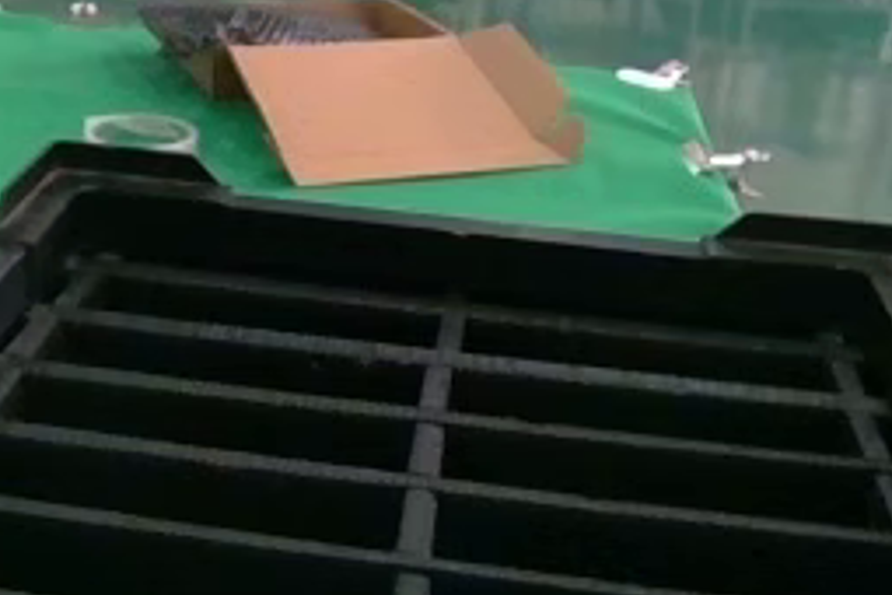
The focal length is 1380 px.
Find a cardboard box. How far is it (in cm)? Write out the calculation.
Location: (439, 103)
Opposite edges: (265, 118), (565, 93)
Size in the image = √((565 - 265)² + (118 - 93)²) = 301 px
Physical size ≈ 26.4 cm
Depth = focal length · physical size / size in the image = 1380 · 26.4 / 301 = 121.0 cm
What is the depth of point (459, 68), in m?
1.23
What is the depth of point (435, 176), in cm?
109.9
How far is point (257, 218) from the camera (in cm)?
53.6
